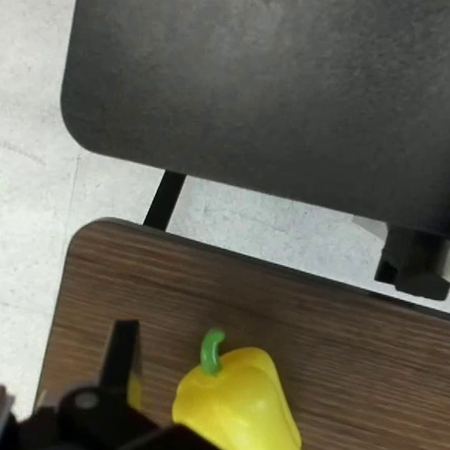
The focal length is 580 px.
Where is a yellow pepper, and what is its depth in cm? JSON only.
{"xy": [229, 406], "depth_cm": 22.6}
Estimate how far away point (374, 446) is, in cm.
26.9
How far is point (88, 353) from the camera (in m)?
0.27
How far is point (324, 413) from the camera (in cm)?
26.8
